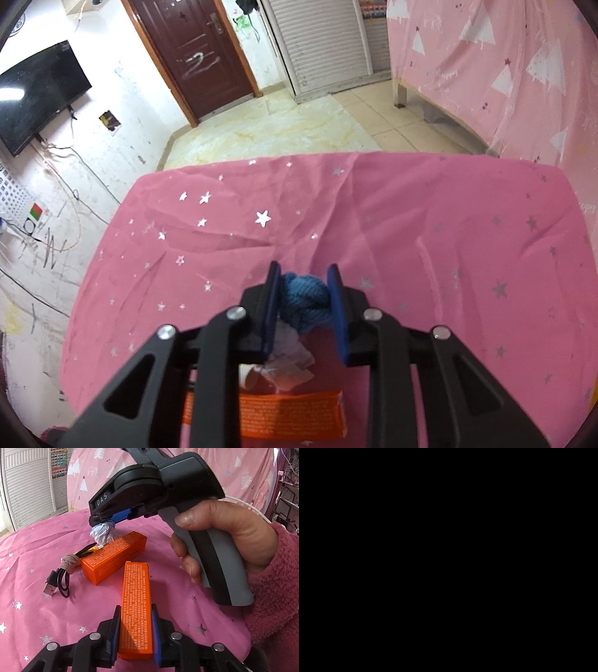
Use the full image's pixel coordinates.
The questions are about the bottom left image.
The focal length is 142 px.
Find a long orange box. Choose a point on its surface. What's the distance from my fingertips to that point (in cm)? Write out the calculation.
Where the fingertips would meet: pixel (135, 611), depth ≈ 13.1 cm
Long orange box: pixel (136, 600), depth ≈ 11.6 cm
Forward = object depth - fingertip depth = 11.6 - 13.1 = -1.5 cm
Right of the fingertips ≈ 0.1 cm
Down from the fingertips ≈ -1.4 cm
Total distance = sqrt(forward^2 + right^2 + down^2) = sqrt((-1.5)^2 + 0.1^2 + (-1.4)^2) = 2.1 cm
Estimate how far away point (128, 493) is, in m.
0.10
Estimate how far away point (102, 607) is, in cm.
13.4
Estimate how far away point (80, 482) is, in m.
1.26
